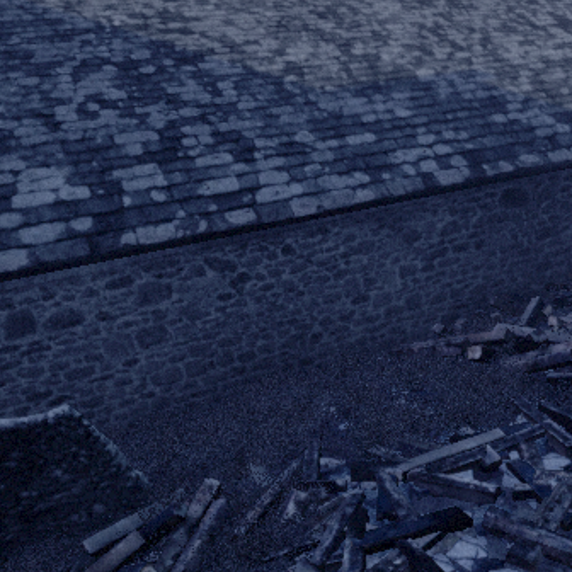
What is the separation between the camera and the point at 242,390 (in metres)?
8.53

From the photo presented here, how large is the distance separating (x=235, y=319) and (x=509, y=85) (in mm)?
7348

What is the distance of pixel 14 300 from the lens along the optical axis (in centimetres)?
776

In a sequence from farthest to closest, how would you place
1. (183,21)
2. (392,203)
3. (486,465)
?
(183,21) > (392,203) > (486,465)

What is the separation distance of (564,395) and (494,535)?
288 centimetres

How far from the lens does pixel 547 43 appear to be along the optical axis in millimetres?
12251

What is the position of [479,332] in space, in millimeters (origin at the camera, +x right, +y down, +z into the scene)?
(3177, 783, 8562)

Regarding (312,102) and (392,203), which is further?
(312,102)

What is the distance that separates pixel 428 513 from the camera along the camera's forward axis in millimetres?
5337

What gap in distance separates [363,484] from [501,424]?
208cm

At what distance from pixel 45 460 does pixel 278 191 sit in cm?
505

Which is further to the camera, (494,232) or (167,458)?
(494,232)

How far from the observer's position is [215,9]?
11320 millimetres

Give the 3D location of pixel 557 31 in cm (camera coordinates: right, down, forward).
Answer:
(620, -565, 1265)

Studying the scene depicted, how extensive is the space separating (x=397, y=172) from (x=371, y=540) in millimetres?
6291

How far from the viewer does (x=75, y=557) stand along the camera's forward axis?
5.37 metres

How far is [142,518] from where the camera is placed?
5.61m

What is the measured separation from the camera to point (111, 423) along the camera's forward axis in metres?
8.38

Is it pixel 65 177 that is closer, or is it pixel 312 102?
pixel 65 177

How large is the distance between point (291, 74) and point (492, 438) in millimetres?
7404

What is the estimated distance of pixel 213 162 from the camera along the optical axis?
9026mm

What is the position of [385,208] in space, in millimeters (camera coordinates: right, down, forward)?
(1714, -1235, 9267)

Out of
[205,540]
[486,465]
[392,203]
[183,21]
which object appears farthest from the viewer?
[183,21]
